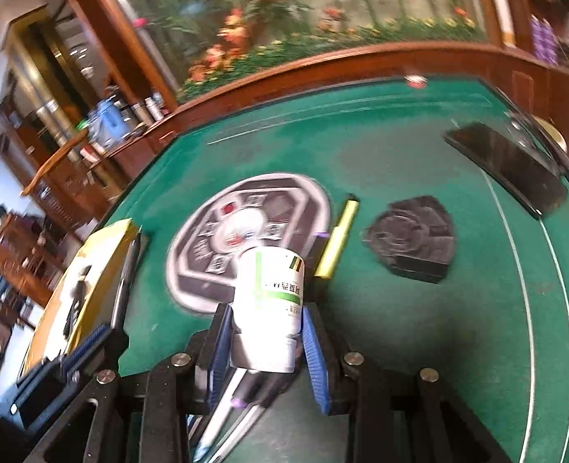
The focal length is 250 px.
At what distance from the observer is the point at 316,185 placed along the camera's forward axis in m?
0.273

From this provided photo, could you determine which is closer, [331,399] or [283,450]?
[331,399]

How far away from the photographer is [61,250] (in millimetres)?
2761

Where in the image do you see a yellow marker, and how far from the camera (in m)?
(337,242), 0.201 m

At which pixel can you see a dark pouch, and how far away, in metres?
[413, 238], 0.154 metres

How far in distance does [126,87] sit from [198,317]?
1670mm

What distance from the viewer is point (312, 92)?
1.630ft

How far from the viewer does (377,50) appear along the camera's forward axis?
0.829m

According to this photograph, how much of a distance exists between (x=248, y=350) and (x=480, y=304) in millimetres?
152

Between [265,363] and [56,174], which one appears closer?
[265,363]

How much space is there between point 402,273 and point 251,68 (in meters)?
1.273

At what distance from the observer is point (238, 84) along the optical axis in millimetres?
1109

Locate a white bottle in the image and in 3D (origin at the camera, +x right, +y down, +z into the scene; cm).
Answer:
[269,297], at (-0.7, 2.8, 10.7)

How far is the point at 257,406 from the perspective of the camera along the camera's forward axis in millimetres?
133

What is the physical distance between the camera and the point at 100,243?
1.056 feet

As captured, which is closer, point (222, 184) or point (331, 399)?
point (331, 399)

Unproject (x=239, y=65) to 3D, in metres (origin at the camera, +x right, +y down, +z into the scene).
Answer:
(-0.213, -0.853, 1.089)

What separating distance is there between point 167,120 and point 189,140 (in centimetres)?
96.0

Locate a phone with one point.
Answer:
(508, 168)

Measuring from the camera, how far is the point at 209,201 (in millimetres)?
332

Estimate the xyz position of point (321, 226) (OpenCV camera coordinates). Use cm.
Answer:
(3.3, -0.5, 22.9)
